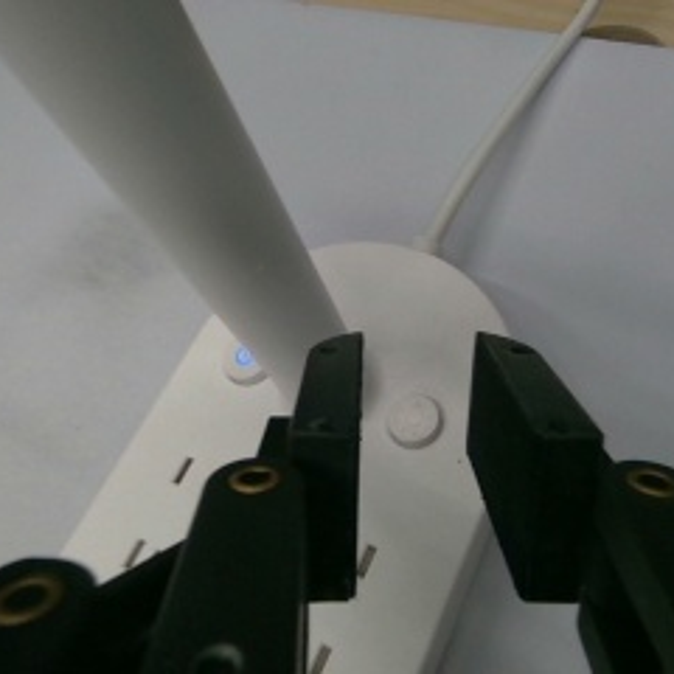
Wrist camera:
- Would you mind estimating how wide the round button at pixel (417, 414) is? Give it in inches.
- 0.5 inches.
